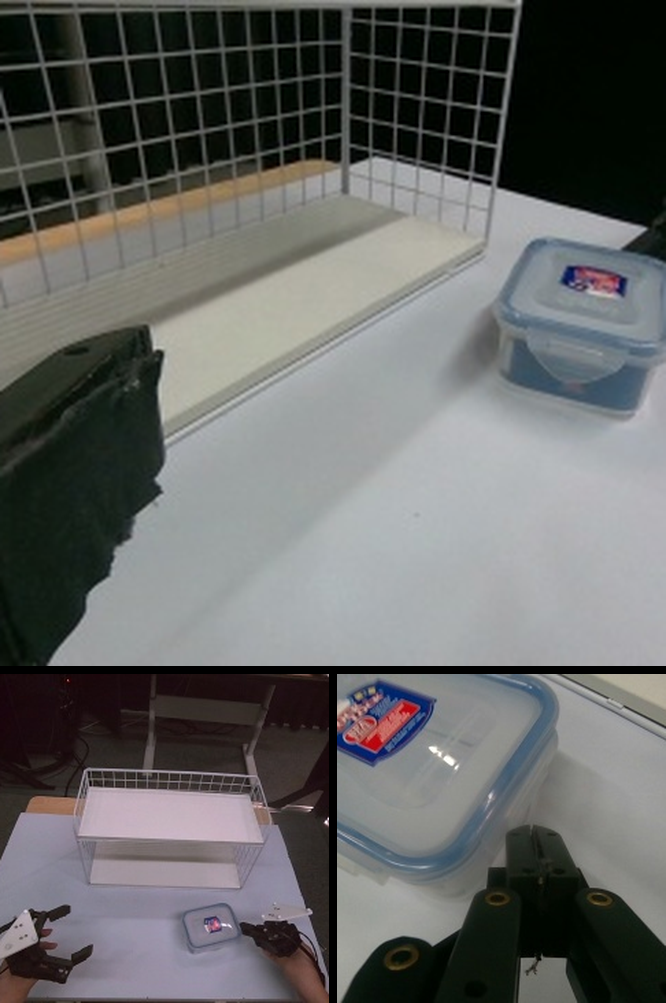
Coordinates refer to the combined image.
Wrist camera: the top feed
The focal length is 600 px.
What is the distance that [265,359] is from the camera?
0.336m

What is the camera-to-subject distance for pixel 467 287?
444mm

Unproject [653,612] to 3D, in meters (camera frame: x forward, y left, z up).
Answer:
(0.215, -0.121, -0.105)

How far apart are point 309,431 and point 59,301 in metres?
0.189

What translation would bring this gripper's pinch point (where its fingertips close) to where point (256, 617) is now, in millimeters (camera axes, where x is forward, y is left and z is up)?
(106, 48, -94)

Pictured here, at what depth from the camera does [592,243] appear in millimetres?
529

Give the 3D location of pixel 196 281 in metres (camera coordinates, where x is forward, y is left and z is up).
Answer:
(0.412, 0.090, 0.034)

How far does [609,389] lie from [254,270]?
0.245m

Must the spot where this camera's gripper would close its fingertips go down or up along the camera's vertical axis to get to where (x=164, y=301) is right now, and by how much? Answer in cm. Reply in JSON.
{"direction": "up", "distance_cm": 2.7}

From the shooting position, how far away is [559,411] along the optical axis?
31.8 cm

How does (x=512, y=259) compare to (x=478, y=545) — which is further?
(x=512, y=259)

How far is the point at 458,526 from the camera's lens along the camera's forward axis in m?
0.252

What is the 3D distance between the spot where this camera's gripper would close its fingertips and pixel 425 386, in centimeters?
22.9

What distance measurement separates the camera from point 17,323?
0.363m

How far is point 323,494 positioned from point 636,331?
182 millimetres

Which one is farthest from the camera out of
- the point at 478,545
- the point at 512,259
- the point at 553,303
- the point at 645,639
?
the point at 512,259

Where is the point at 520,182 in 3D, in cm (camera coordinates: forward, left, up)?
(75.9, -24.3, 19.6)

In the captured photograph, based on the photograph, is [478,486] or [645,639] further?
[478,486]

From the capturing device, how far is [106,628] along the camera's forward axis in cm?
21.6

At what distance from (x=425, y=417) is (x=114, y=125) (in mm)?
374

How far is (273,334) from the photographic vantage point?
359 millimetres

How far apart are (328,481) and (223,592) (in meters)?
0.069

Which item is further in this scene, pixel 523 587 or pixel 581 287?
pixel 581 287

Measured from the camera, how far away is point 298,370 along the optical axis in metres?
0.351

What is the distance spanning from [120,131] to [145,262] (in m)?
0.155

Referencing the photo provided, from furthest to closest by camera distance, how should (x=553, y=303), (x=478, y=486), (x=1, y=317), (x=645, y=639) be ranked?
(x=1, y=317) > (x=553, y=303) > (x=478, y=486) > (x=645, y=639)

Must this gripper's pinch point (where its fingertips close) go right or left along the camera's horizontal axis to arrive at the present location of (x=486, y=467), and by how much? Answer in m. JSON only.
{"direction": "right", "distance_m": 0.053}
